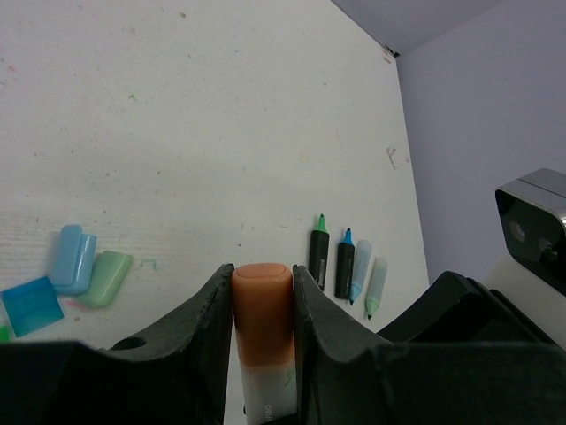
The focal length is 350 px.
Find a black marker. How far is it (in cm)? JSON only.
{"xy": [345, 260], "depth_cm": 46.2}
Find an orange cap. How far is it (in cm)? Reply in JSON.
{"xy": [262, 287], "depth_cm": 12.5}
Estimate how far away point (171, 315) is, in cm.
9.1
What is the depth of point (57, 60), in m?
0.263
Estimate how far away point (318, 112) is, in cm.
50.6
